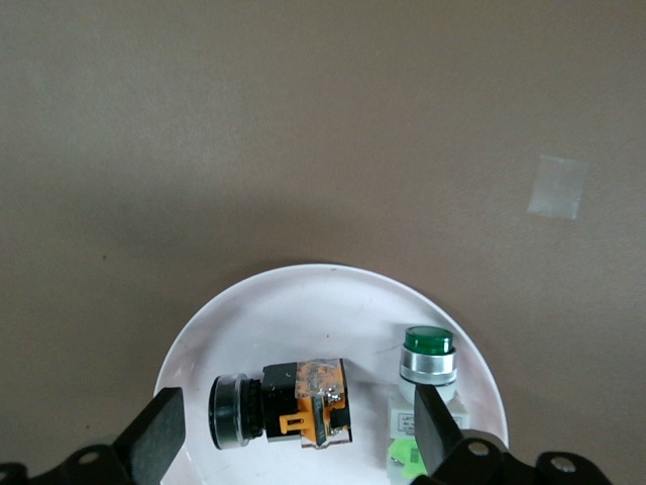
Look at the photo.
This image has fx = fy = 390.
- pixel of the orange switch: column 303, row 402
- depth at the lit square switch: not in frame
